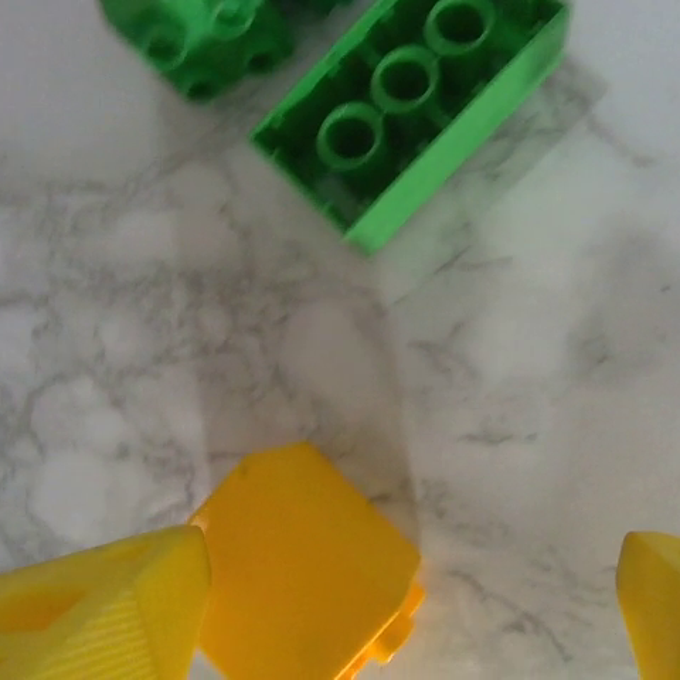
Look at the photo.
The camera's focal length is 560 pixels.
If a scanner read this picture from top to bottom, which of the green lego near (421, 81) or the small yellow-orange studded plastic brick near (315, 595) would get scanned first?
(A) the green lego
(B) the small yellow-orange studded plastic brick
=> (A) the green lego
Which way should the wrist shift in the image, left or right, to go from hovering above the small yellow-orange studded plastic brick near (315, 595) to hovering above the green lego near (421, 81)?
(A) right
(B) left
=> (A) right
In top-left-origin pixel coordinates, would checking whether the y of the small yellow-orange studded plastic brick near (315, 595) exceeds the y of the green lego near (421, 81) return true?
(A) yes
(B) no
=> (A) yes
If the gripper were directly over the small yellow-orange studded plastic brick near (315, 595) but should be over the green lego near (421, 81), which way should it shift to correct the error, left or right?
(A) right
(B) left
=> (A) right
